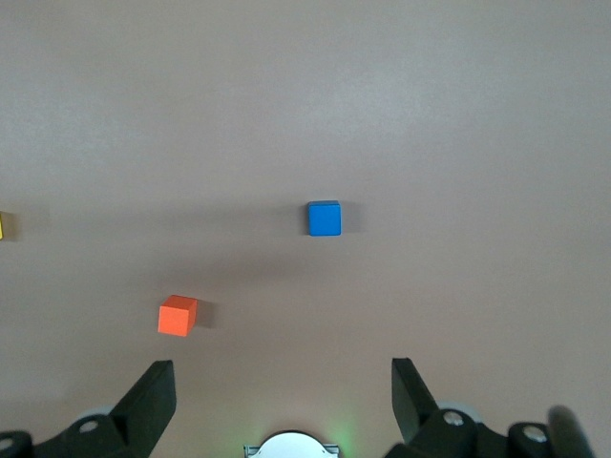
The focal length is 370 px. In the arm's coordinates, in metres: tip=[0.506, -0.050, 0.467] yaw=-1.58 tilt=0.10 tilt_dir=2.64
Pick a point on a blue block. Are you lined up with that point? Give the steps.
Blue block: at (323, 212)
Going straight down, the gripper lands at: (311, 212)
Offset right in the picture ≈ 0.019 m
Offset up in the picture ≈ 0.001 m
Picture right, in the arm's axes = (cos(yaw), sin(yaw)) = (cos(-1.58), sin(-1.58)) = (-0.009, -1.000)
Picture up, in the arm's axes = (-sin(yaw), cos(yaw)) = (1.000, -0.009)
Move = offset right · picture right + offset up · picture up = 0.019 · (-0.009, -1.000) + 0.001 · (1.000, -0.009) = (0.001, -0.019) m
Target = tip + move = (0.506, -0.050) + (0.001, -0.019) = (0.507, -0.069) m
Length of the move = √(0.001² + (-0.019)²) = 0.019 m
Lined up (within 0.02 m)? 0.019 < 0.02, so yes
